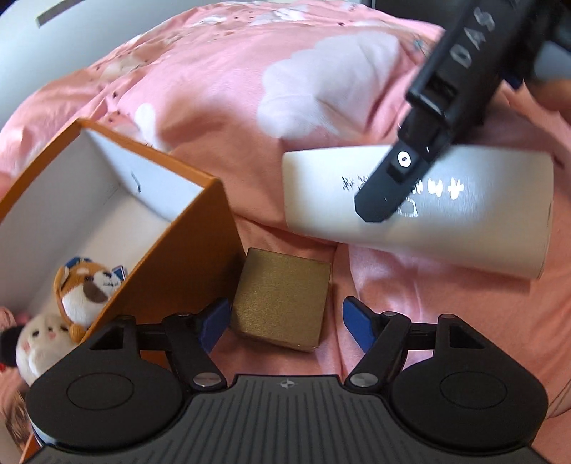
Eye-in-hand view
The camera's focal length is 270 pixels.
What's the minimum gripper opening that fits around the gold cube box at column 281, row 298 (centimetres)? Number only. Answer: 5.6
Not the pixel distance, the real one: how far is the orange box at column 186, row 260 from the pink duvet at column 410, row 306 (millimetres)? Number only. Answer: 135
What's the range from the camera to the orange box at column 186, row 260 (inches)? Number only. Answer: 5.3
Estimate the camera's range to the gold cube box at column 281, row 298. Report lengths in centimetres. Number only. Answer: 15.9
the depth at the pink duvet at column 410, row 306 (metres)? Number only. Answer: 0.150
